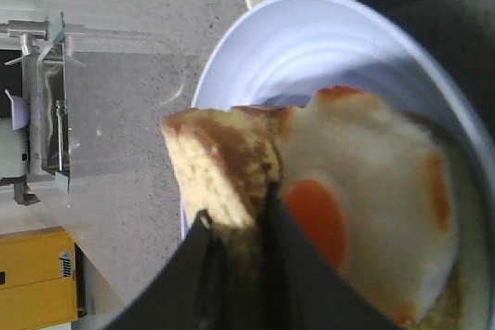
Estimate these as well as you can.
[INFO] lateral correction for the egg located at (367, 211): right
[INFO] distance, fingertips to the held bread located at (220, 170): 3.1 cm
